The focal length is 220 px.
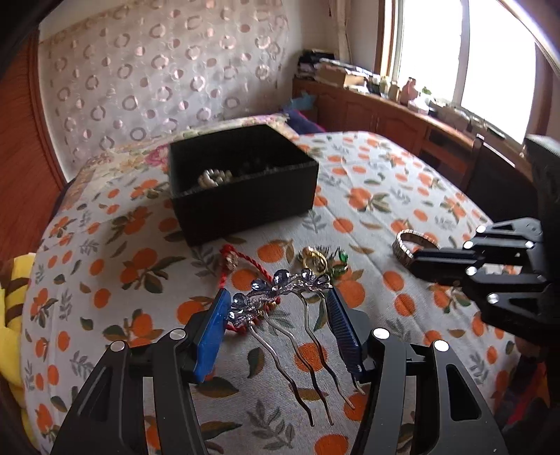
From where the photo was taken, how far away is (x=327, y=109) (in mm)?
1610

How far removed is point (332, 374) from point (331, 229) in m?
0.13

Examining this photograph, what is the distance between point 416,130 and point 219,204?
1.37 m

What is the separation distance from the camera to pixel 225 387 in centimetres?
10.9

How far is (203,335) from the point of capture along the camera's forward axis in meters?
0.08

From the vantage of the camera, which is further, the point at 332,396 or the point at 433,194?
the point at 433,194

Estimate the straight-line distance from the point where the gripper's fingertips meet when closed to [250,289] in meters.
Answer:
0.04

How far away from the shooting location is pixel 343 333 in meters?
0.09

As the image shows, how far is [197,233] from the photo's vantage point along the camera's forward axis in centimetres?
17.4

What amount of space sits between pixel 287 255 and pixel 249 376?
102 mm

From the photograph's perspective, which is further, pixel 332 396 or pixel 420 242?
pixel 420 242

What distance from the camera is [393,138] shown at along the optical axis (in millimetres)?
1186

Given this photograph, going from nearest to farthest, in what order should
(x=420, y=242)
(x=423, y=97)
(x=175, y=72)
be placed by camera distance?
(x=420, y=242) → (x=423, y=97) → (x=175, y=72)

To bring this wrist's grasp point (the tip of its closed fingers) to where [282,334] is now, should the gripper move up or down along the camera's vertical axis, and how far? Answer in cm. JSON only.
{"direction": "down", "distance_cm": 3.0}

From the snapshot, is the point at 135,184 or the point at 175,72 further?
the point at 175,72

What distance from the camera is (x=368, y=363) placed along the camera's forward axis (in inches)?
2.53

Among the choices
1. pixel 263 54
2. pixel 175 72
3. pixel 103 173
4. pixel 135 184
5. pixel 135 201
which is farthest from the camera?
pixel 263 54

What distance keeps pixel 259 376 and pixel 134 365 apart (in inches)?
3.22

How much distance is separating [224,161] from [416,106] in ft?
4.63

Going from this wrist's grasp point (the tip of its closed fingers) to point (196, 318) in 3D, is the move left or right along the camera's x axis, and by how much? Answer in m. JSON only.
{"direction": "left", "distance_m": 0.038}

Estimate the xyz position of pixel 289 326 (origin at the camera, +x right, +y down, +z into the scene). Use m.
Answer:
(0.007, 0.061, 0.140)

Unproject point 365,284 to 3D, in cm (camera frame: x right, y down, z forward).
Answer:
(7.0, 3.7, 16.4)

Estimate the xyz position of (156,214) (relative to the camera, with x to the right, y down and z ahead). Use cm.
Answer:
(-13.8, -2.6, 21.3)

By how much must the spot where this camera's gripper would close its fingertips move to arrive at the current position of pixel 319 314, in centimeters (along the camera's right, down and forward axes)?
(2.9, 2.0, 1.6)

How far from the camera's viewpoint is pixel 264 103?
187.3cm

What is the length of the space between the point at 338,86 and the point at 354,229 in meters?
1.76

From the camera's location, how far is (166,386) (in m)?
0.05
